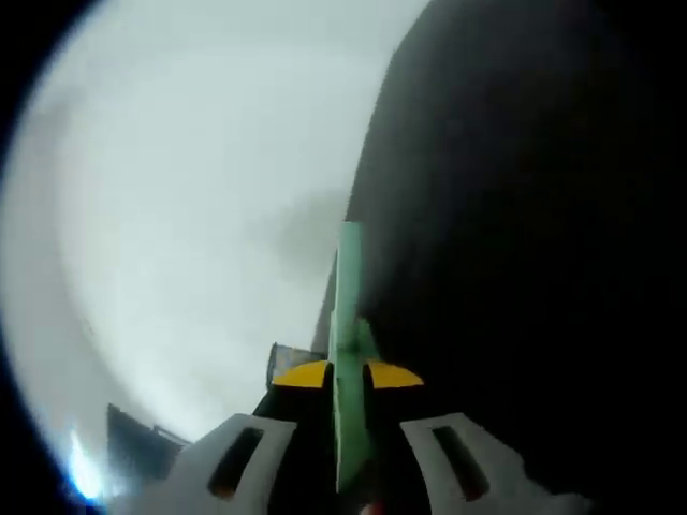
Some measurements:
Estimate, in the real 3D scene, the distance from the spot at (272, 300) to the spot at (195, 143). (Unit: metres) A rough figure will do.

0.49 meters

how far the spot at (254, 300) from the spot at (352, 72)
(Unit: metres) A rough figure will do.

0.66 meters

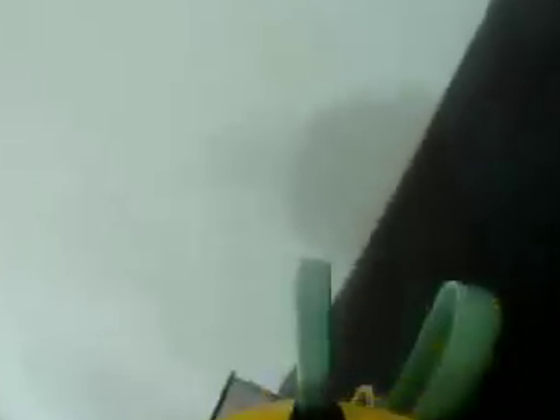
Estimate, in the real 3D scene, the distance from the spot at (319, 179) to the spot at (229, 95). (Unit: metres) A rough figure will do.

0.17 meters

how far the spot at (361, 25) from the spot at (559, 88)
(Unit: metres) A rough figure will do.

0.33 meters

